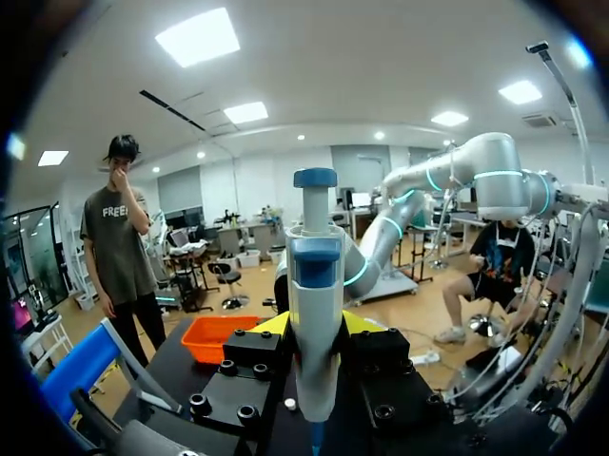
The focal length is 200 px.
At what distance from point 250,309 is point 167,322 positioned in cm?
110.2

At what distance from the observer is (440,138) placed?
393.5 cm

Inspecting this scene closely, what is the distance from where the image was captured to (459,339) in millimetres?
1155

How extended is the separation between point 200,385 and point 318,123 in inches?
154.40

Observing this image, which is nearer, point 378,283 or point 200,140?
point 378,283

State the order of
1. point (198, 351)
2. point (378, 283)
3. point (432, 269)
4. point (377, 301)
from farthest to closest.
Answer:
point (432, 269)
point (378, 283)
point (377, 301)
point (198, 351)

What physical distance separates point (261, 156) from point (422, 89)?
407.4 centimetres

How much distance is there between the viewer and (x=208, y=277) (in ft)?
10.60

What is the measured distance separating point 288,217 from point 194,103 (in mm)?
3698

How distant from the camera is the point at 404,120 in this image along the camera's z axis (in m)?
3.23

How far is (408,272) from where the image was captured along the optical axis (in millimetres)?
2682

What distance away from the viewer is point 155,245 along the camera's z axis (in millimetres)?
2290

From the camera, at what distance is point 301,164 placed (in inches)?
198.43

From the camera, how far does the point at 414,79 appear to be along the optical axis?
5.555 ft

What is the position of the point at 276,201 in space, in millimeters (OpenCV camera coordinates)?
(-967, -916, 5104)

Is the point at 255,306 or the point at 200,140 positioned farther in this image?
the point at 200,140

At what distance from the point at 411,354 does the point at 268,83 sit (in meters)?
3.07

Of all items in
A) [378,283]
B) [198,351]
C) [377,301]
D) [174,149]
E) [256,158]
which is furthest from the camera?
[256,158]

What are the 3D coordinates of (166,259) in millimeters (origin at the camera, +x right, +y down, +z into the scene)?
(-1695, 258, 1856)

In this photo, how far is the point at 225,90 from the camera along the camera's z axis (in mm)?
1764

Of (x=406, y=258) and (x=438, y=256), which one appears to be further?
(x=406, y=258)

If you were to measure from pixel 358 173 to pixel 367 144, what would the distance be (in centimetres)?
91.1

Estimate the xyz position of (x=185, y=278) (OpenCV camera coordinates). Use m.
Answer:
(-1.785, 0.576, 2.350)
